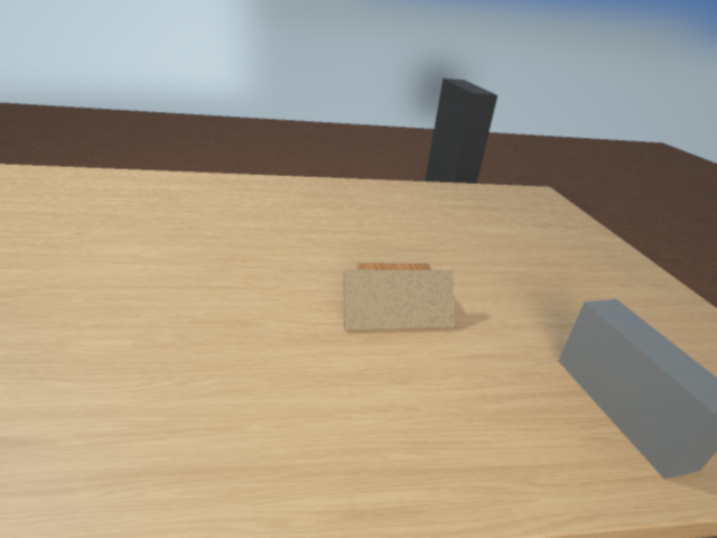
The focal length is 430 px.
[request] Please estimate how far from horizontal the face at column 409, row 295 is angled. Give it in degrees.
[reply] 52
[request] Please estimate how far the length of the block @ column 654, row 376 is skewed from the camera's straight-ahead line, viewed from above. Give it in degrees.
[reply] 17
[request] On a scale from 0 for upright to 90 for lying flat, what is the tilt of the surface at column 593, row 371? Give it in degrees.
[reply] 0
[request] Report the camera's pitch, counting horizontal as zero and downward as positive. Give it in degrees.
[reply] 31
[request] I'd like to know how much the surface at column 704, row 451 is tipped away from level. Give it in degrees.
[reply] 90
